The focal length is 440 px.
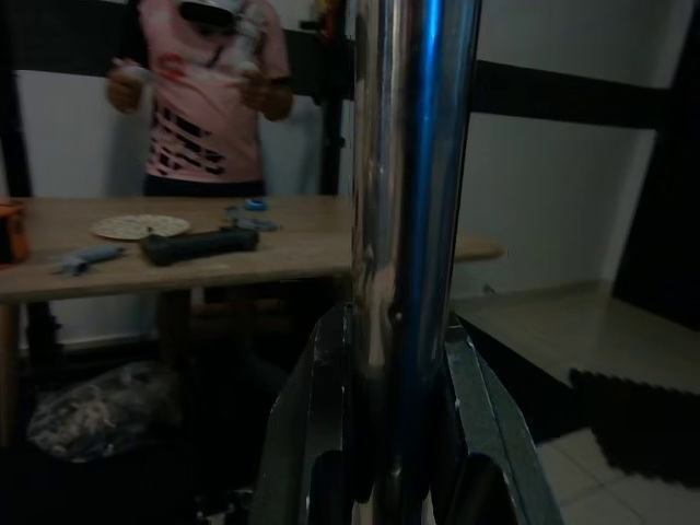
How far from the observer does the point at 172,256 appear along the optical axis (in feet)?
2.13

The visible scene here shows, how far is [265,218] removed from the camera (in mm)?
957

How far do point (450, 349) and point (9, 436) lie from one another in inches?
54.04

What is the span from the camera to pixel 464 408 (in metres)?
0.07

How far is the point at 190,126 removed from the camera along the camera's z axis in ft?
3.42

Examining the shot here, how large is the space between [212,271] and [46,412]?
0.77 metres

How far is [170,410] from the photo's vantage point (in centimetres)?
118.0

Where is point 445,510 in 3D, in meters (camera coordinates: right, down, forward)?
(0.015, 0.040, 0.071)

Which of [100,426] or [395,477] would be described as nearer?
[395,477]

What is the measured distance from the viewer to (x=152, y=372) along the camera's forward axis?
119.2 cm

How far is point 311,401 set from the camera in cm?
6.8

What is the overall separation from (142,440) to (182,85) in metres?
0.89

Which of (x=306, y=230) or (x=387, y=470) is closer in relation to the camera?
(x=387, y=470)

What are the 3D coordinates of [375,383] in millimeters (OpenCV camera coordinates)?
(4, 19, 73)

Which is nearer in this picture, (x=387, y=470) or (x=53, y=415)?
(x=387, y=470)

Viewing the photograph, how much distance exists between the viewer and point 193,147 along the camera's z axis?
1057 mm

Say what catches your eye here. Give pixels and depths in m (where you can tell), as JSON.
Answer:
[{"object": "pink shirt", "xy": [201, 97], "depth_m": 1.030}, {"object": "wooden table", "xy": [273, 253]}]
